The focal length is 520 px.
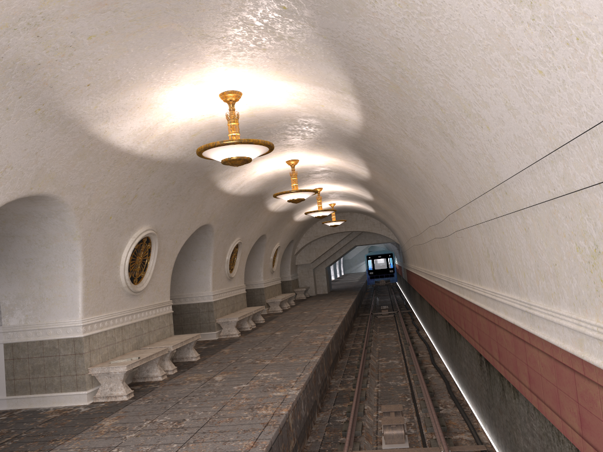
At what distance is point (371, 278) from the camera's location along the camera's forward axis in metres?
38.0

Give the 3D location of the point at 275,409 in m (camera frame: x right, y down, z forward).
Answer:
(-0.32, 2.22, 6.30)

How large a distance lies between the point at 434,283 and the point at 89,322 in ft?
25.0

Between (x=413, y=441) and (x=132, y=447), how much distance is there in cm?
443

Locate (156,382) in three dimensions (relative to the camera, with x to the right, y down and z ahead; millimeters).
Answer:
(-2400, 2594, 8633)

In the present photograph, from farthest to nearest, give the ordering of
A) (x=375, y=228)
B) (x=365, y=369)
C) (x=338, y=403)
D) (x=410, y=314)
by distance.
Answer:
1. (x=375, y=228)
2. (x=410, y=314)
3. (x=365, y=369)
4. (x=338, y=403)

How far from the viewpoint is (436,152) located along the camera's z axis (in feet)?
18.1

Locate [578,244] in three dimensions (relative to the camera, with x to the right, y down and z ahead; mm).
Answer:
(1572, 105, 2962)

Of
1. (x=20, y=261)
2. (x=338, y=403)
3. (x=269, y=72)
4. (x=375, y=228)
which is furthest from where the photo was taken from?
(x=375, y=228)

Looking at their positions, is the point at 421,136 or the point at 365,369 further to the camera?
the point at 365,369

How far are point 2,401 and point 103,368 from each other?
5.42 ft

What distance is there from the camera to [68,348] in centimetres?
767

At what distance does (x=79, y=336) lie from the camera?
7.62 m

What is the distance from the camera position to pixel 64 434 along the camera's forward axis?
6.16 meters

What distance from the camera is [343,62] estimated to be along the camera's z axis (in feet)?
16.3

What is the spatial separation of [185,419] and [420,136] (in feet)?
14.0

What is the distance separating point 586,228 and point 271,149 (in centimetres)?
457

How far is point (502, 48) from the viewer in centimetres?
267

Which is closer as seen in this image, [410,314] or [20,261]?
[20,261]

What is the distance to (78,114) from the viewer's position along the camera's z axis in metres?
5.75

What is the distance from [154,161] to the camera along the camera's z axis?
7.98 m

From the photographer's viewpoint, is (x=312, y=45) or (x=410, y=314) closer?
(x=312, y=45)

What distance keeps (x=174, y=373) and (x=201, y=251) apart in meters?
4.57
